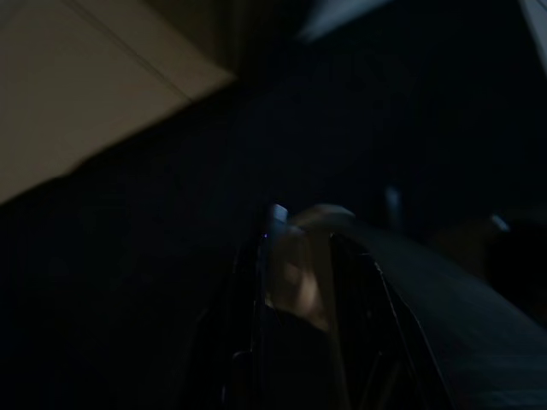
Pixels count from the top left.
- Checking: how far is point (387, 380) from my camera right now in centimeters? A rough figure will do.
- Estimated at 7 cm.
- In this picture, how far from the camera is point (385, 289) in centimeters? A rough figure will do.
- Close to 8 cm.
- How far is point (385, 289) away from point (387, 380) in centimeters? A rough figure will do.
- Approximately 2 cm.
